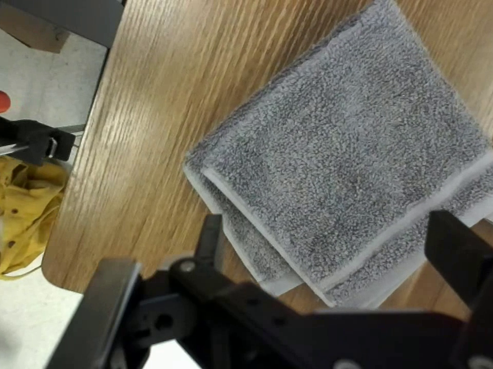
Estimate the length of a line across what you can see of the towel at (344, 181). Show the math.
Real span ≈ 18.1 cm
Endpoints: (239, 256), (461, 99)
Span in pixels = √((461 − 239)² + (256 − 99)²) = 272 px
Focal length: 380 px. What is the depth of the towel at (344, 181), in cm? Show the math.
Distance from the camera = focal length × real span / span in pixels = 380 × 18.1 / 272 = 25.3 cm
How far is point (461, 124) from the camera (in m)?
0.250
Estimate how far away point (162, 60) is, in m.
0.250
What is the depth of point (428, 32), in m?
0.265
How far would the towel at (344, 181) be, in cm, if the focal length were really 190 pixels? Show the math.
Distance from the camera = focal length × real span / span in pixels = 190 × 18.1 / 272 = 12.6 cm
